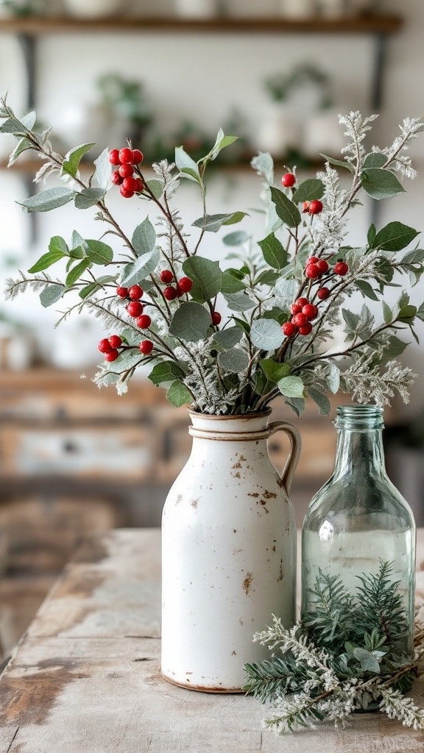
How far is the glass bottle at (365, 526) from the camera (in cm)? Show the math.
Endpoints: (339, 407), (410, 647)
True size ≈ 23.4 cm
Size in the image = sqrt((410 - 339)^2 + (647 - 407)^2) = 250 px
Focal length ≈ 820 px
Distance = focal length * true size / size in the image = 820 * 23.4 / 250 = 76.8 cm
